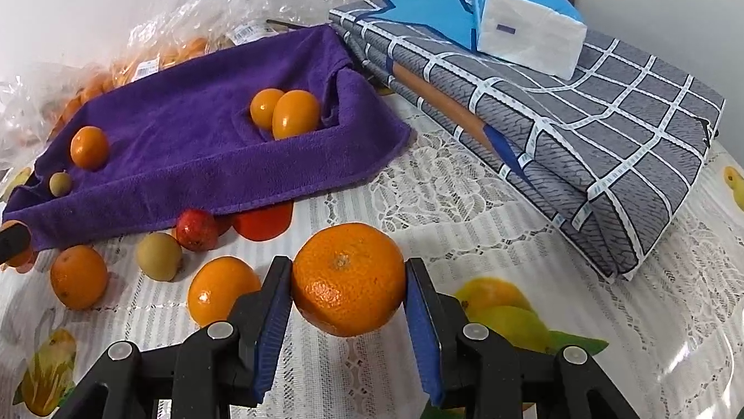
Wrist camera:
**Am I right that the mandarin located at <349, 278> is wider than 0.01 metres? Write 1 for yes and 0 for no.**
1

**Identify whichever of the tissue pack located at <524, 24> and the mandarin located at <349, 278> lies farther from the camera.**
The tissue pack.

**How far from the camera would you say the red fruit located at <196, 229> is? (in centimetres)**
Approx. 17 centimetres.

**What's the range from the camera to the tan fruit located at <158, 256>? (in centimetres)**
Approx. 16 centimetres.

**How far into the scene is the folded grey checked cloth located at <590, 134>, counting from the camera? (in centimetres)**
Approx. 16 centimetres.

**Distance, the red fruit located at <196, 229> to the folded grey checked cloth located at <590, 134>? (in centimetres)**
Approx. 23 centimetres.

